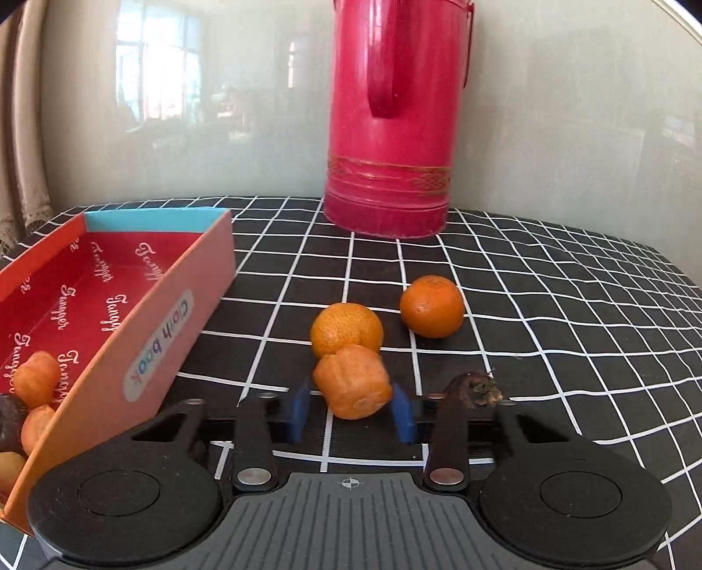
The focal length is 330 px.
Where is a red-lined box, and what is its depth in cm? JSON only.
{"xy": [176, 307], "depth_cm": 15.9}
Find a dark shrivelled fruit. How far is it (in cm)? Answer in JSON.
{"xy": [476, 387], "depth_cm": 13.5}
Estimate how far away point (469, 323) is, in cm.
21.9
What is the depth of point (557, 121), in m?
0.363
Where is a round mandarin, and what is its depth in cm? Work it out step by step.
Position in the image: (347, 329)
Opposite edges: (310, 332), (382, 325)
Apparent size = √((382 − 310)² + (332 − 325)²) = 72 px
Actual size ≈ 3.7 cm
Distance = focal length × actual size / apparent size = 330 × 3.7 / 72 = 17.0 cm
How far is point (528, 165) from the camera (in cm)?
40.8
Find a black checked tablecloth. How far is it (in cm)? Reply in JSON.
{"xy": [549, 316], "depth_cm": 23.0}
